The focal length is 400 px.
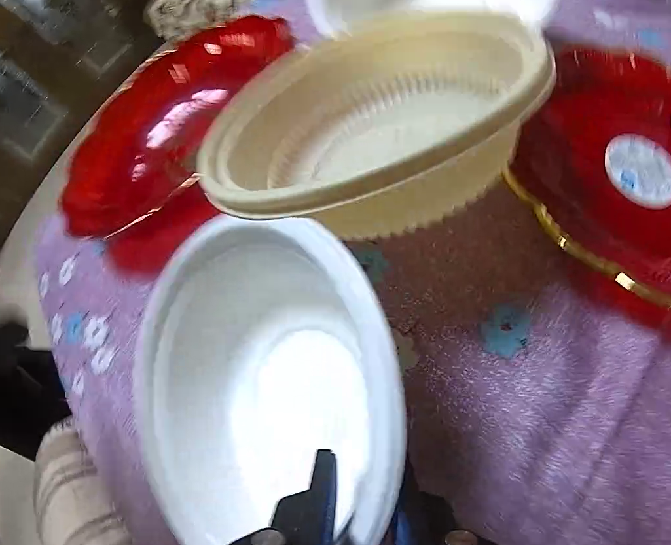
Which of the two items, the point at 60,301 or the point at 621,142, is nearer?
the point at 621,142

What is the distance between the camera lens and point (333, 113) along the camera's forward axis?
7.91 inches

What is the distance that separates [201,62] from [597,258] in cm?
30.4

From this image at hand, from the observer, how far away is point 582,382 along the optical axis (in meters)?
0.125

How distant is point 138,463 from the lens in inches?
6.68

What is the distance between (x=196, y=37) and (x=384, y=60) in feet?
0.592

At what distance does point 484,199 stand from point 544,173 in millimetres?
30

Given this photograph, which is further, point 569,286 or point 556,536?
point 569,286

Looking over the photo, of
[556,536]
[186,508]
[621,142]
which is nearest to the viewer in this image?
[556,536]

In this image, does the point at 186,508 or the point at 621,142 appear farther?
the point at 621,142

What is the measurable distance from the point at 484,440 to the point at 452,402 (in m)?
0.019

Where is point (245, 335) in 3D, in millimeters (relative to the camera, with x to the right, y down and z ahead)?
(-33, 22, 144)

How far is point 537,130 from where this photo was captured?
16.8cm

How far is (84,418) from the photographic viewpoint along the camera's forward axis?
19.6 centimetres

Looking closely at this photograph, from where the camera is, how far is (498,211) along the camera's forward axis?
0.167 meters

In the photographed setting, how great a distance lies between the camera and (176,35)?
203.4 centimetres

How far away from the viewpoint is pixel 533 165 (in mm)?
155

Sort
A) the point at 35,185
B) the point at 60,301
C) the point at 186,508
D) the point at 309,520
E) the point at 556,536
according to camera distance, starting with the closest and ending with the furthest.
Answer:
the point at 309,520 < the point at 556,536 < the point at 186,508 < the point at 60,301 < the point at 35,185

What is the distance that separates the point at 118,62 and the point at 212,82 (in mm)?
2948

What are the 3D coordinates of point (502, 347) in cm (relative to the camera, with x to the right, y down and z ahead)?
(6.4, 2.7, 14.2)

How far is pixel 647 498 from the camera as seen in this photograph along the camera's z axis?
3.78 inches

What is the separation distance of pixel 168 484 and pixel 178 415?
1.15 inches

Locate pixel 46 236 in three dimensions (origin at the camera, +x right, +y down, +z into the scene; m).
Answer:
(-0.267, -0.049, 0.305)
